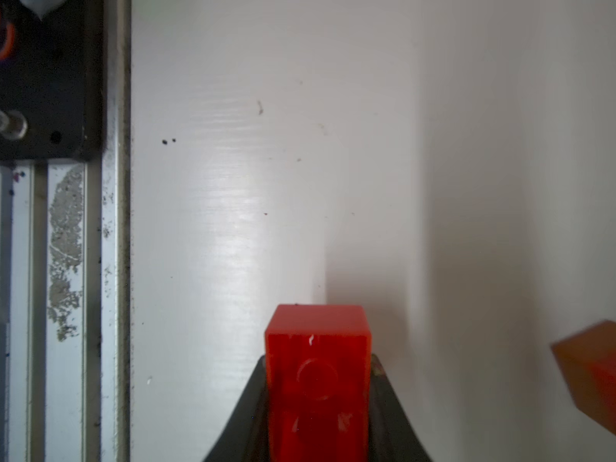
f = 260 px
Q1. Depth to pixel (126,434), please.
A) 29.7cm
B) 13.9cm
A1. B)

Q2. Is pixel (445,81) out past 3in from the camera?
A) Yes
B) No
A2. A)

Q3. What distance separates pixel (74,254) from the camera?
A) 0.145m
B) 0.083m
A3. A)

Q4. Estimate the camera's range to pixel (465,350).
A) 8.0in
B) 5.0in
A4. B)

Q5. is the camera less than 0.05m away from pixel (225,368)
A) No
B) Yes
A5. A)

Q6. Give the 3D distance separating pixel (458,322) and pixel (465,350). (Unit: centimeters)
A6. 1.3cm.

